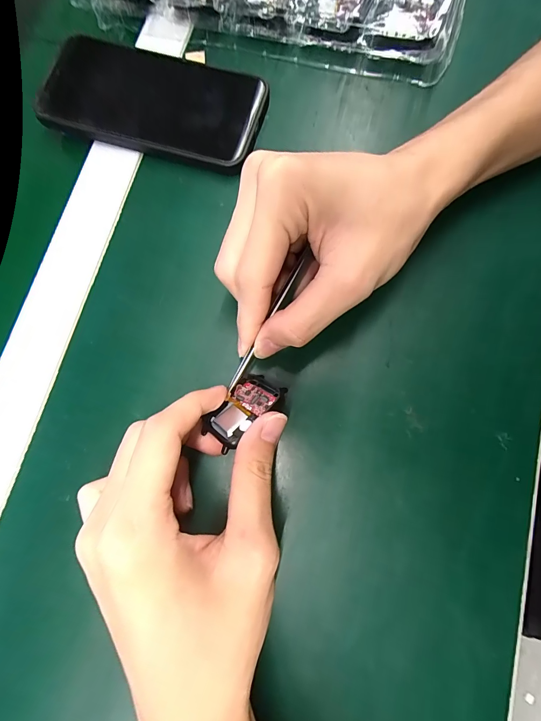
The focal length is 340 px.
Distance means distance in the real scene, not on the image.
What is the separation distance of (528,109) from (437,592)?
0.266m

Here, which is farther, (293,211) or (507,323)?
(507,323)

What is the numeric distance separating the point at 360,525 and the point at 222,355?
0.130 meters

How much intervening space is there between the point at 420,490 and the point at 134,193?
0.273 meters

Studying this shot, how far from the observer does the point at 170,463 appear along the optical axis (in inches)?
5.89

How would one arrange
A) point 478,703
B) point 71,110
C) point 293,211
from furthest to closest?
1. point 71,110
2. point 478,703
3. point 293,211

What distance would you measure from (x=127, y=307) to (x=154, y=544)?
15.1 centimetres

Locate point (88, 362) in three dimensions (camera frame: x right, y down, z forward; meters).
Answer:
(-0.117, 0.001, 0.216)

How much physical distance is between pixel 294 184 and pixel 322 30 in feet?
0.633

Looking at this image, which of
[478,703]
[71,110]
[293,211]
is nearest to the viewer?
[293,211]

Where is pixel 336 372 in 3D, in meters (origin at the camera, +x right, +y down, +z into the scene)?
(0.042, 0.007, 0.212)

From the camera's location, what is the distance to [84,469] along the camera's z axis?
0.204m

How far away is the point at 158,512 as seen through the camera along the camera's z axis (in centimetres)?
13.6

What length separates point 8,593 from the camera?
0.639ft

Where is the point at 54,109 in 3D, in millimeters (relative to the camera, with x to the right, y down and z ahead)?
(-155, -180, 240)

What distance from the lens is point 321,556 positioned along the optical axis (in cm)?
18.8

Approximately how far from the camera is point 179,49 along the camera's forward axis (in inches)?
10.70

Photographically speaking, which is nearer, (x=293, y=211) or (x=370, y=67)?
(x=293, y=211)

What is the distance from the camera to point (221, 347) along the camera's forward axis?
21.8cm

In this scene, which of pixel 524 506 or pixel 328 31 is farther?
pixel 328 31

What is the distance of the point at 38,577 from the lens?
0.196 m

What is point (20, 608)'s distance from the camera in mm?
192

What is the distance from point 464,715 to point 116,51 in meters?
0.480
